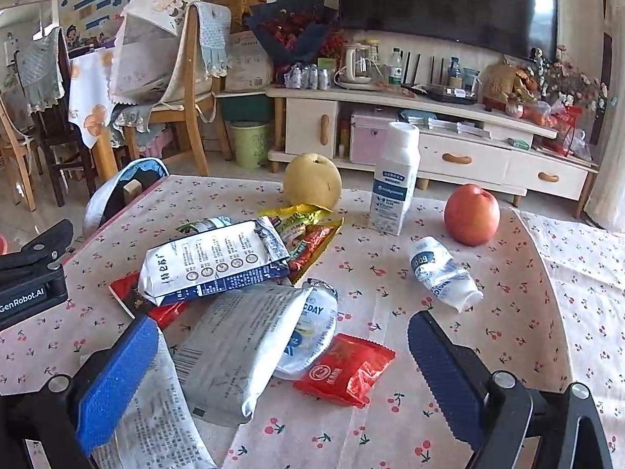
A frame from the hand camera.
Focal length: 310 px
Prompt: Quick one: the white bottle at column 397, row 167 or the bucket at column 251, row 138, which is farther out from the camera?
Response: The bucket

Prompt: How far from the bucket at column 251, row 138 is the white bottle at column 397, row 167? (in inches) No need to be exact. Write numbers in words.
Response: Fifty-three inches

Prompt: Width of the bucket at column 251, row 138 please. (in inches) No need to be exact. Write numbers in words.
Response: Seven inches

